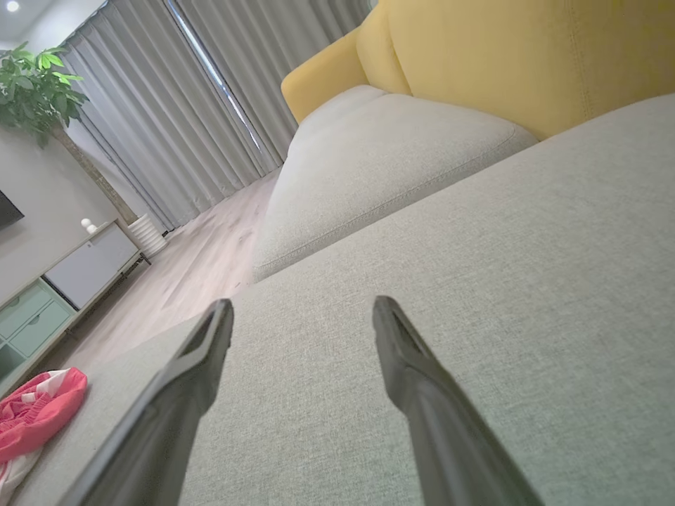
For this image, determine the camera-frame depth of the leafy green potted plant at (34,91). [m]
2.467
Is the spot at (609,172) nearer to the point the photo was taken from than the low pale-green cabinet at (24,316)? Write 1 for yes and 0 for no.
1
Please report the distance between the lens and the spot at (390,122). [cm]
93.9
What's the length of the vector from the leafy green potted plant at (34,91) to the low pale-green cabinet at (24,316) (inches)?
73.2
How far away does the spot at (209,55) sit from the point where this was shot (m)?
3.257
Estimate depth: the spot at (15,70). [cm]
242.8
